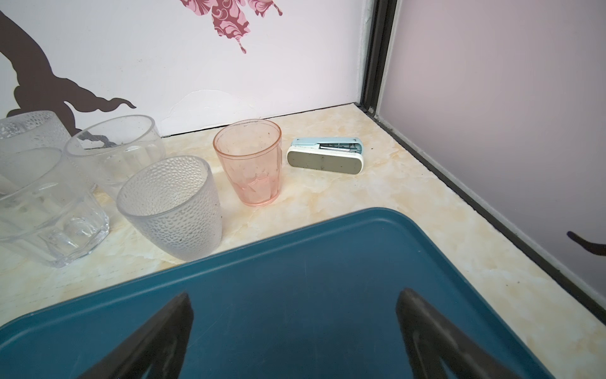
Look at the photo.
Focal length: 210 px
The surface at [169, 52] appears at a camera distance of 378 millimetres.
Measured from the camera, the small stapler at [324, 154] is 293 millimetres away.
The surface at [422, 333] appears at a camera distance of 83 millimetres.
Comparing the surface at [113, 345] with the surface at [171, 43], the nearer to the camera is the surface at [113, 345].
Measured from the camera, the farther of the surface at [381, 88] and the surface at [485, 311] is the surface at [381, 88].
The distance of the small stapler at [324, 154] from the surface at [113, 345] is about 272 millimetres.
The surface at [141, 156] sits 251 millimetres from the camera.
The vector from the surface at [171, 43] to the surface at [485, 311] has a length of 529 millimetres.
